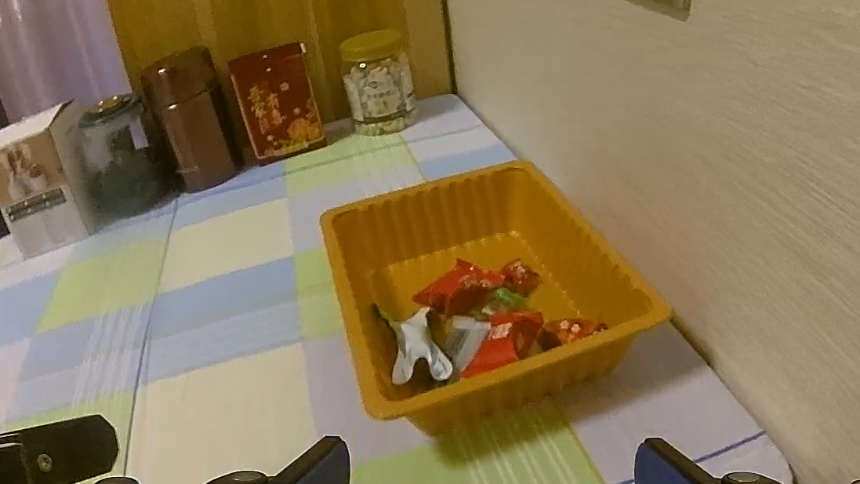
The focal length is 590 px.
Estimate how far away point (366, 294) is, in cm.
51.2
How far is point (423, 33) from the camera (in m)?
0.847
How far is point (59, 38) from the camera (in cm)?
121.6
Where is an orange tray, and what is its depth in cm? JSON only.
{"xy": [386, 243], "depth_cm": 55.6}
